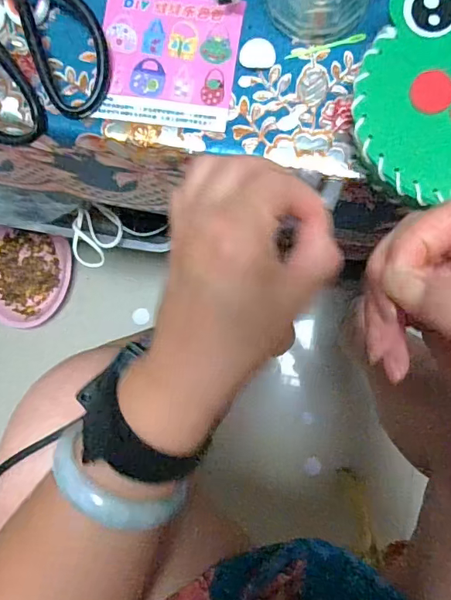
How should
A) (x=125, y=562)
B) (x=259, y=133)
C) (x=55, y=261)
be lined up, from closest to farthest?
(x=125, y=562), (x=259, y=133), (x=55, y=261)

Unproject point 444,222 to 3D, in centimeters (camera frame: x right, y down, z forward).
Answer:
(9.0, -3.2, 18.7)

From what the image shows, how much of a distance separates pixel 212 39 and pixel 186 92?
0.040 m

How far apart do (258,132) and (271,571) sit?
0.331 metres

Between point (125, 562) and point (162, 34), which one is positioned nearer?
point (125, 562)

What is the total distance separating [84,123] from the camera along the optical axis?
31.2 centimetres

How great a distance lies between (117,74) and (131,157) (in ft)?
0.177

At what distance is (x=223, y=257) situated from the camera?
0.183 metres

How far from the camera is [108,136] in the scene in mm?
311

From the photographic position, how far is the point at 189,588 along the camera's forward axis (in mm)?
321

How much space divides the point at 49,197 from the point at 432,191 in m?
0.480

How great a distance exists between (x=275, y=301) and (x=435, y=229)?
72 mm

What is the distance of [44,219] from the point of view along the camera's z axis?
61.5 cm

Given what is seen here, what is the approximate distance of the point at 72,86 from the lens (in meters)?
0.315

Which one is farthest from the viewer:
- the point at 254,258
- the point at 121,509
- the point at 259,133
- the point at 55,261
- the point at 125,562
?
the point at 55,261

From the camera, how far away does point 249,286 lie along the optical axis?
19.1 cm

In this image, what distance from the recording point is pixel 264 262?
19.3cm

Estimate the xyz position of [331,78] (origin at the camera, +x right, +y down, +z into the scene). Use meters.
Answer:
(0.070, -0.147, 0.305)

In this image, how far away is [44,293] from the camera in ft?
2.870

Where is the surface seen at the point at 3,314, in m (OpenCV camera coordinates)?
(-0.415, 0.028, 0.867)

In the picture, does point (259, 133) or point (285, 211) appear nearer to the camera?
point (285, 211)

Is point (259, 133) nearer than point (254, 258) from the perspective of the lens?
No

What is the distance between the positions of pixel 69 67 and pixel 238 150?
0.130 meters
